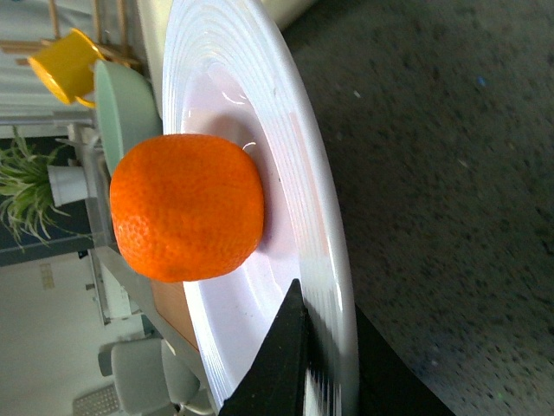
Query: Camera distance of pixel 404,153?
A) 134 mm B) 64 mm
Result: A) 134 mm
Query: Please give distance of pixel 148,126 from pixel 255,204.
A) 963 mm B) 482 mm C) 241 mm D) 121 mm
Result: C) 241 mm
Query: depth of pixel 261,105
A) 184 mm B) 91 mm C) 45 mm
Result: B) 91 mm
Query: Would you say pixel 417,128 or pixel 148,126 is farther from the camera?
A) pixel 148,126 B) pixel 417,128
Result: A) pixel 148,126
Query: How much distance separates the camera from pixel 526,131?
A) 99 mm B) 63 mm
Result: A) 99 mm
